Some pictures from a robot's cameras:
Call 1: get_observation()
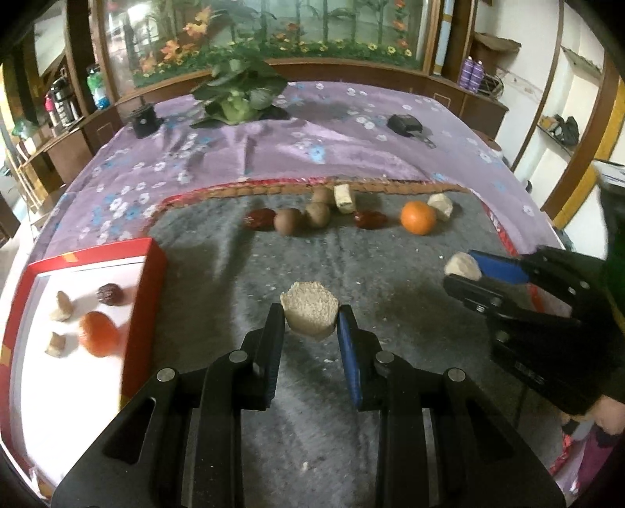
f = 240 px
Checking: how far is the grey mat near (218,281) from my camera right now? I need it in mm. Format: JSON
{"value_mm": 176}
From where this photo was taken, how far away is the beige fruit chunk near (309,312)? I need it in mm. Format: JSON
{"value_mm": 113}
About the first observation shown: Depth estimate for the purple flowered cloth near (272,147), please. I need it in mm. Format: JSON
{"value_mm": 300}
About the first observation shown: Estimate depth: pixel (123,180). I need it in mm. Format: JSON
{"value_mm": 276}
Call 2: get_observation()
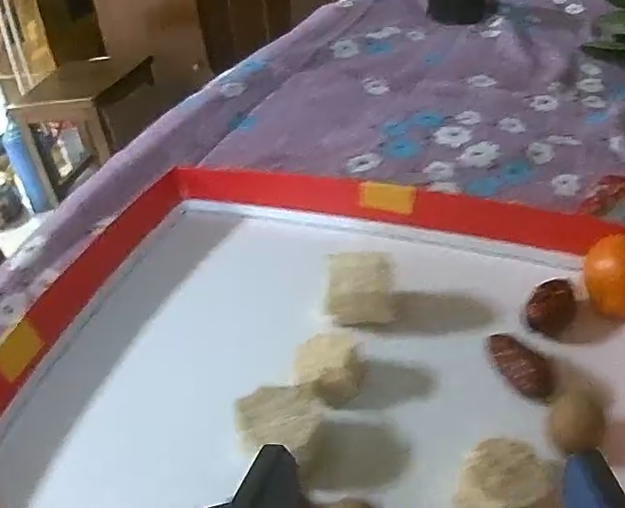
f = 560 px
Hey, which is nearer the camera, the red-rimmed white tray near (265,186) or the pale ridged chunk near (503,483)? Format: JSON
{"value": "pale ridged chunk"}
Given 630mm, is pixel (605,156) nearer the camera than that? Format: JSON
{"value": true}
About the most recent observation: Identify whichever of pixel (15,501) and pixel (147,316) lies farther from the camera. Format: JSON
{"value": "pixel (147,316)"}
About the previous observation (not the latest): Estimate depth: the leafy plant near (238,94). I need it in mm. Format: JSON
{"value_mm": 304}
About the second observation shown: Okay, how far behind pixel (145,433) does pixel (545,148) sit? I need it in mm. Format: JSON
{"value_mm": 120}
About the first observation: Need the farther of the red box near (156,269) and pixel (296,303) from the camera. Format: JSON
{"value": "red box near (156,269)"}
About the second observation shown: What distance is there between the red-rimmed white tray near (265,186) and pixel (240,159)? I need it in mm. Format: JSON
{"value_mm": 76}
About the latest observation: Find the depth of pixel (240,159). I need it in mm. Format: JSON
{"value_mm": 354}
